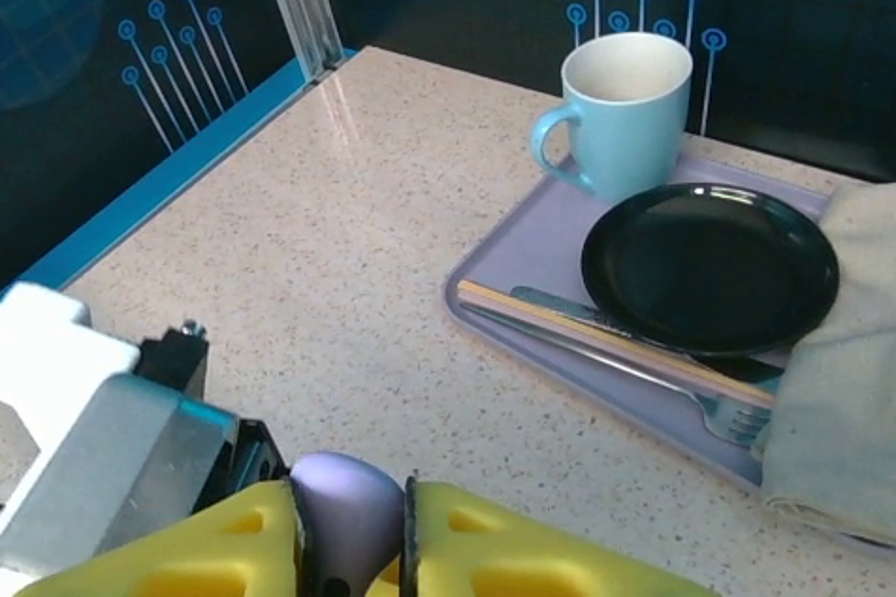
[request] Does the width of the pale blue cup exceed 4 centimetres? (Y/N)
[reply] Y
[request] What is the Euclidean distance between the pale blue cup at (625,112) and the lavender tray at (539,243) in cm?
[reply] Around 11.4 centimetres
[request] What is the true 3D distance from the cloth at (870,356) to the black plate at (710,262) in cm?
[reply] Around 11.7 centimetres
